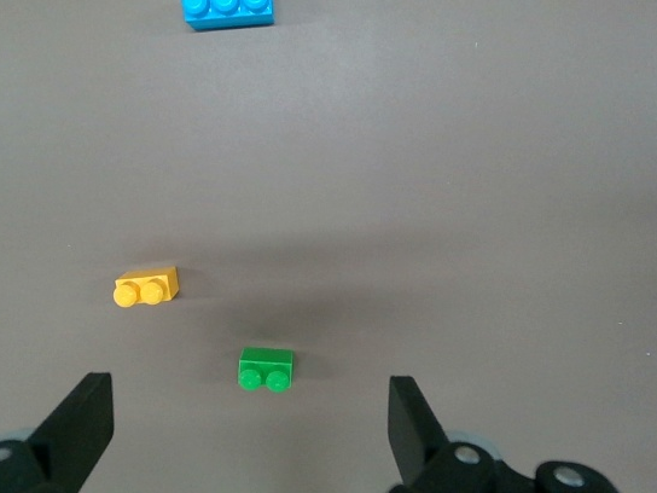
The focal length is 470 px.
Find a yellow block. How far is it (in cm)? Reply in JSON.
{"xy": [146, 288], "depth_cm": 52.3}
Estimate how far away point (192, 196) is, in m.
0.558
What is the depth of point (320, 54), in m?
0.530
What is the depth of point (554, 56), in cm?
52.2
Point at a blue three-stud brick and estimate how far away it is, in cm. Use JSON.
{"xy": [227, 5], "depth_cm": 48.1}
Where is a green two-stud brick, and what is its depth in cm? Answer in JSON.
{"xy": [266, 369], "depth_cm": 54.4}
